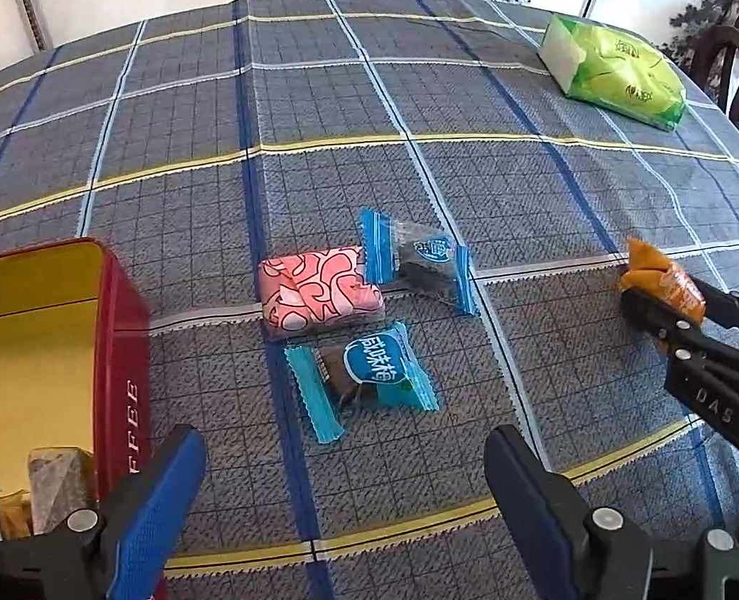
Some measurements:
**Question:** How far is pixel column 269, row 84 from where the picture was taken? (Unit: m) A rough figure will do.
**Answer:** 0.29 metres

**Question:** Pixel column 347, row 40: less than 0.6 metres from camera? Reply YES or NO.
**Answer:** YES

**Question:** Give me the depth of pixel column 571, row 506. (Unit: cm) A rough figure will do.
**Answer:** 8 centimetres

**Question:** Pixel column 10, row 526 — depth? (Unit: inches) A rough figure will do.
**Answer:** 4 inches

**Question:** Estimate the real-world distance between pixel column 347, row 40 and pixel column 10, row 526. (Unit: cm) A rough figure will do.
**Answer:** 41 centimetres

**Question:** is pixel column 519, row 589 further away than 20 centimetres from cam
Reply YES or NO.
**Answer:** NO

